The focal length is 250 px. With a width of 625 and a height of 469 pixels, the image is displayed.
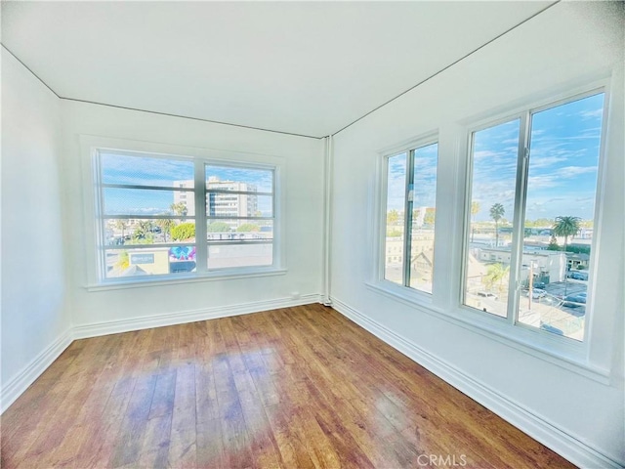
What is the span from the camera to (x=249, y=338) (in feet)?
9.16

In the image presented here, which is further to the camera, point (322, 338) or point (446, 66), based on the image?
point (322, 338)

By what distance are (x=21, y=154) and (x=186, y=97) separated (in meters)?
1.40

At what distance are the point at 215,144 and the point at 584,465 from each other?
4106 mm

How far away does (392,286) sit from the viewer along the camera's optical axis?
282 centimetres

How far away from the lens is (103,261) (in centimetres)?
288

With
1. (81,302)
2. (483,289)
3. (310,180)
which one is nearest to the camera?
(483,289)

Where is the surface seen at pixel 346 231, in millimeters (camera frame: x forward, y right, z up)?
(3492, 472, 48)

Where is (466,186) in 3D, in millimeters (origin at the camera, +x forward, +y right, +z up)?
(2004, 1236, 389)

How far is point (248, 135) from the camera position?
11.2ft

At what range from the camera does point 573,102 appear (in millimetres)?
1477

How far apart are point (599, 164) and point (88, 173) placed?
4197 millimetres

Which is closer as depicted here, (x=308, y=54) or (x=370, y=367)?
(x=308, y=54)

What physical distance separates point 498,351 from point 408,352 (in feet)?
2.79

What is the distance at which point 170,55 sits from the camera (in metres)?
1.90

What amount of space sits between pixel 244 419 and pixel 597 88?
9.40 feet

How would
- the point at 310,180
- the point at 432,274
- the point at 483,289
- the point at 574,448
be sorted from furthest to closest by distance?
1. the point at 310,180
2. the point at 432,274
3. the point at 483,289
4. the point at 574,448

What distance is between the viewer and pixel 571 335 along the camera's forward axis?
1.49 metres

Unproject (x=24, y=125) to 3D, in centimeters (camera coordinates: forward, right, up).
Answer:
(204, -236, 89)

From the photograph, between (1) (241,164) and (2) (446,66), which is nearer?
(2) (446,66)

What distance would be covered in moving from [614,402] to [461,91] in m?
2.11

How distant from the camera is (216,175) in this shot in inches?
132

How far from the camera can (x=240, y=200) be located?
350 centimetres
